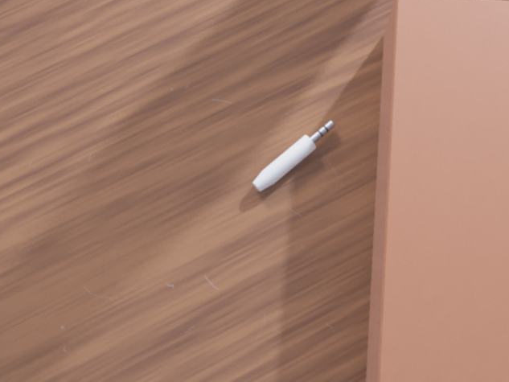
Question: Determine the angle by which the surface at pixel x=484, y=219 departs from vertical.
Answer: about 90 degrees

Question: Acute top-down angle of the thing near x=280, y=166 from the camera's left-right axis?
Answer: about 41 degrees

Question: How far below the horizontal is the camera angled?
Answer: about 76 degrees

